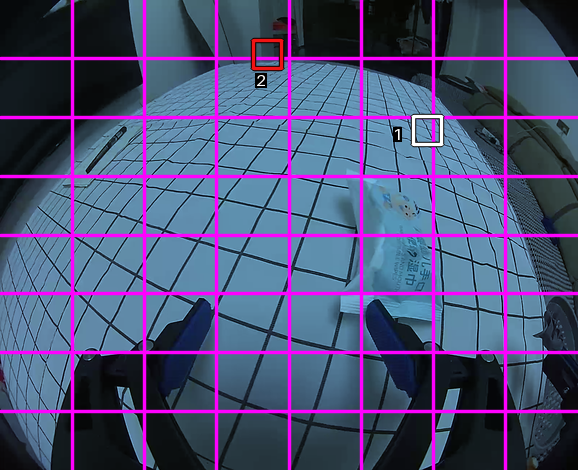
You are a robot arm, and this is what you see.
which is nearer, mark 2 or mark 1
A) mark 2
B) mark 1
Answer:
B)
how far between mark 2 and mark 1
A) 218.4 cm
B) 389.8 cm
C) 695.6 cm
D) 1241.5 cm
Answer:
A)
